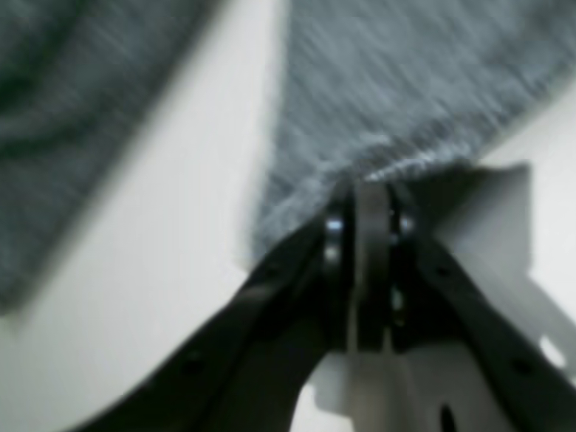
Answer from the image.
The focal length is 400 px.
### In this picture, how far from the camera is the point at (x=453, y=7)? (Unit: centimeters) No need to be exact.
12 cm

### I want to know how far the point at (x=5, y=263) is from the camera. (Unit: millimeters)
302 mm

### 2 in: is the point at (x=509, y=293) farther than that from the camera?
yes

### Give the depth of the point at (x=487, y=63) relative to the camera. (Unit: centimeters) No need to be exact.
11 cm

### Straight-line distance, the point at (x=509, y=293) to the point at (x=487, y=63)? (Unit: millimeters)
67 mm

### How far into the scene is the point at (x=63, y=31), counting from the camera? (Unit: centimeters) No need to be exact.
25 cm

